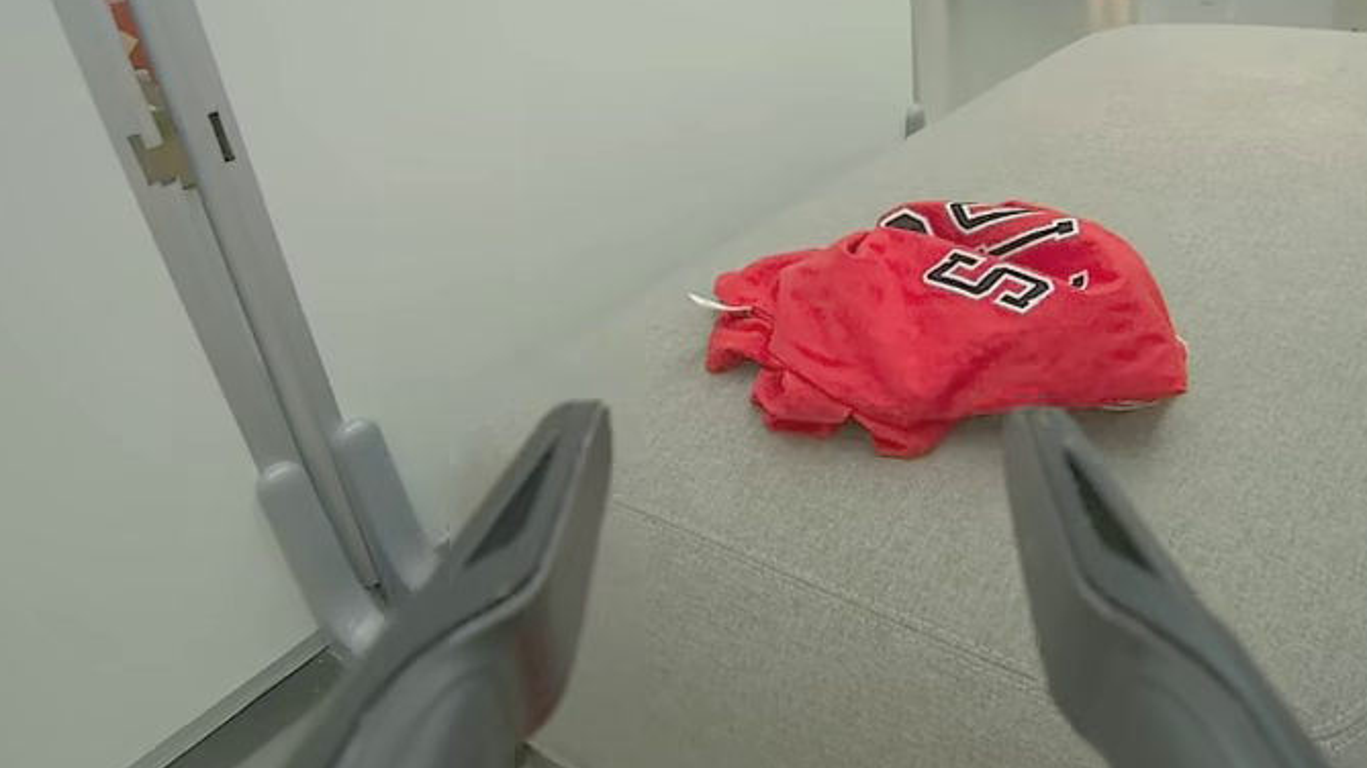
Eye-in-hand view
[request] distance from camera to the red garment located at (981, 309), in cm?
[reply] Its depth is about 48.2 centimeters.
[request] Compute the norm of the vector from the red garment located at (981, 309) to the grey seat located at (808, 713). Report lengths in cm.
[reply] It's about 20.9 centimeters.
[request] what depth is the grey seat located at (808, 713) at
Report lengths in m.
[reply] Estimated at 0.468 meters.
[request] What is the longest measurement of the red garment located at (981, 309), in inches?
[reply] Looks like 7.8 inches.
